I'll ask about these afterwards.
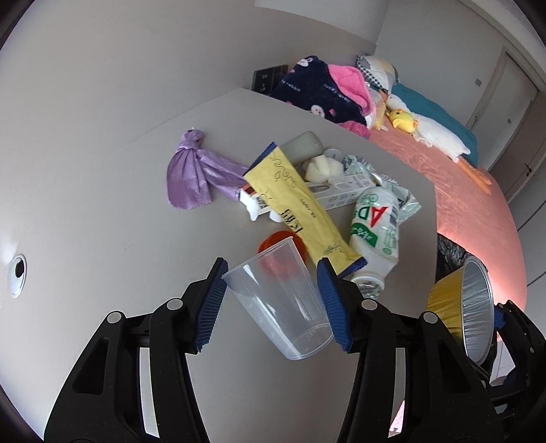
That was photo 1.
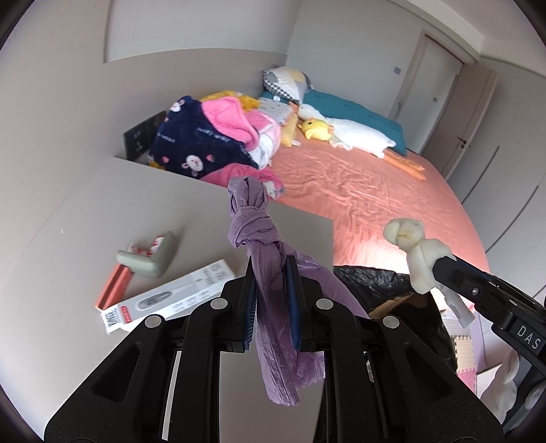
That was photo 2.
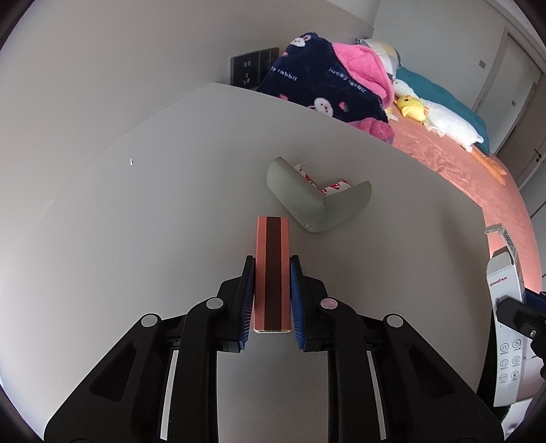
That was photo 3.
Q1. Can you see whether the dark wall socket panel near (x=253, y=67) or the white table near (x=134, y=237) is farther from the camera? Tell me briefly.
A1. The dark wall socket panel is the farther one.

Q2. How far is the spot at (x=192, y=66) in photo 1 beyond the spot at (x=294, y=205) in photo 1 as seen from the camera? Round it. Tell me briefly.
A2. The gap is 9 centimeters.

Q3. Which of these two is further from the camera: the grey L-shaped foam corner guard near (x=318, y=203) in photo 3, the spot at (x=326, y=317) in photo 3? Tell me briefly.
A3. It's the grey L-shaped foam corner guard near (x=318, y=203) in photo 3.

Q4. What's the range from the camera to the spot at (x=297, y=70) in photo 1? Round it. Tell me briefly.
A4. 48 centimeters or so.

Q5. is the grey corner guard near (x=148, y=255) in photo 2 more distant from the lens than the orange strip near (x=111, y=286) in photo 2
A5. yes

